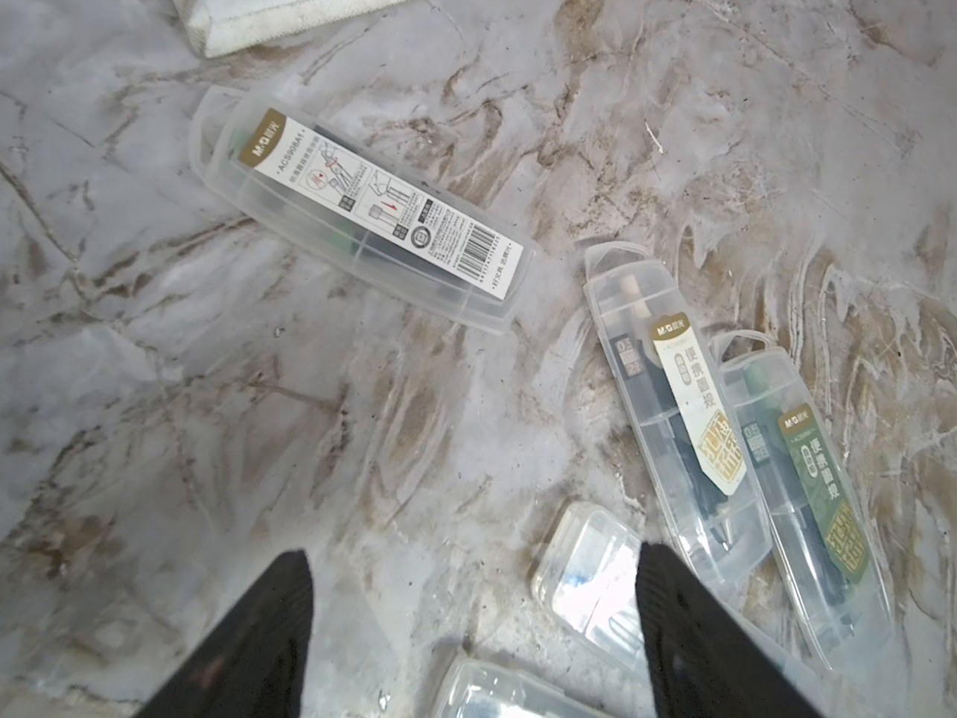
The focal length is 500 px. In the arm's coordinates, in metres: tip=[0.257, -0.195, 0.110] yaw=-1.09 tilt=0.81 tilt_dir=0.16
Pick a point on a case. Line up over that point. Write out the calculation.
Case: at (351, 207)
Going straight down, the gripper lands at: (396, 513)
Error right in the image ≈ -0.025 m
Error up in the image ≈ 0.104 m
Image right, in the arm's axes = (cos(yaw), sin(yaw)) = (cos(-1.09), sin(-1.09)) = (0.462, -0.887)
Image up, in the arm's axes = (-sin(yaw), cos(yaw)) = (0.887, 0.462)
Move = error right * image right + error up * image up = -0.025 * (0.462, -0.887) + 0.104 * (0.887, 0.462) = (0.081, 0.070) m
Target = tip + move = (0.257, -0.195) + (0.081, 0.070) = (0.338, -0.125) m
Distance to move = sqrt(0.081^2 + 0.070^2) = 0.107 m
Already lined up (within 0.02 m)? 0.107 >= 0.02, so no
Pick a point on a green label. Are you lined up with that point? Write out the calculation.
Green label: at (818, 471)
Going straight down, the gripper lands at: (396, 513)
Error right in the image ≈ 0.186 m
Error up in the image ≈ 0.012 m
Image right, in the arm's axes = (cos(yaw), sin(yaw)) = (cos(-1.09), sin(-1.09)) = (0.462, -0.887)
Image up, in the arm's axes = (-sin(yaw), cos(yaw)) = (0.887, 0.462)
Move = error right * image right + error up * image up = 0.186 * (0.462, -0.887) + 0.012 * (0.887, 0.462) = (0.097, -0.159) m
Target = tip + move = (0.257, -0.195) + (0.097, -0.159) = (0.354, -0.354) m
Distance to move = sqrt(0.097^2 + (-0.159)^2) = 0.186 m
Lined up (within 0.02 m)? 0.186 >= 0.02, so no
